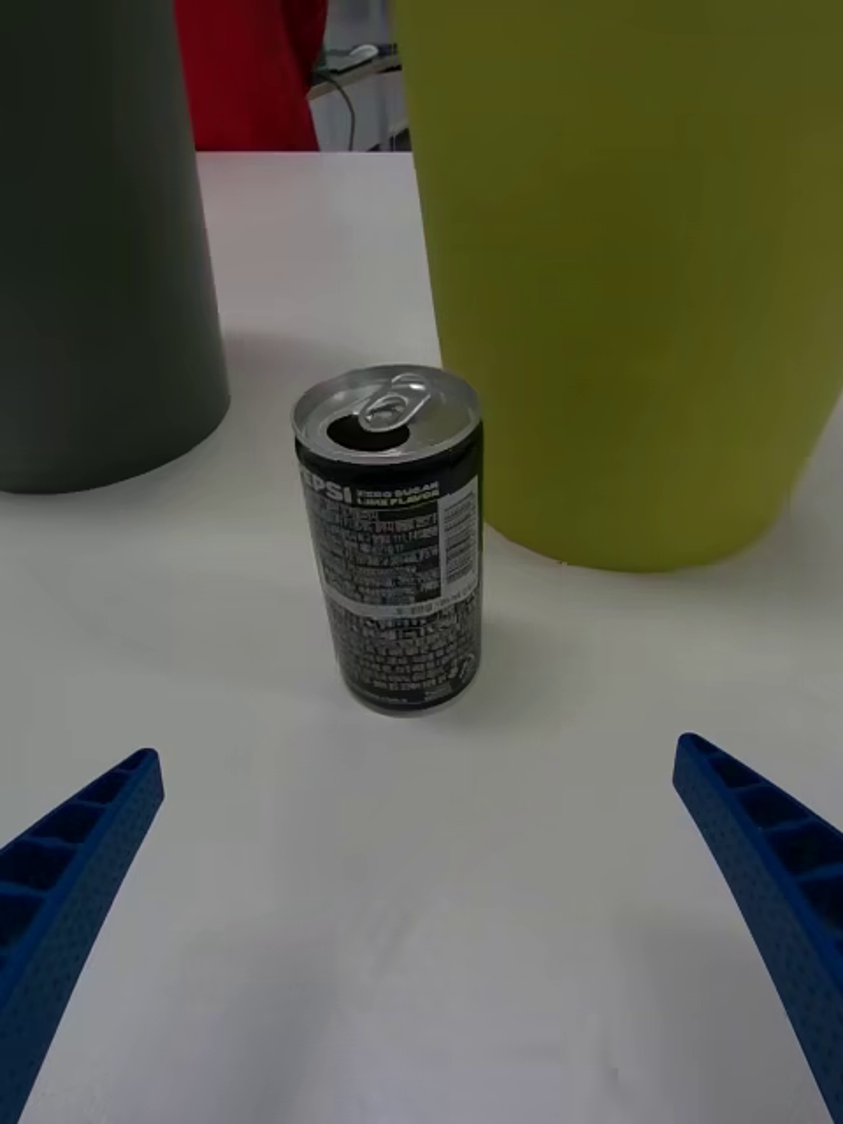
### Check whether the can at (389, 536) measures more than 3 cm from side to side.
yep

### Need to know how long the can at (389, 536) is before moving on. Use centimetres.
11.0

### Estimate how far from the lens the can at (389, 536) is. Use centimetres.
18.2

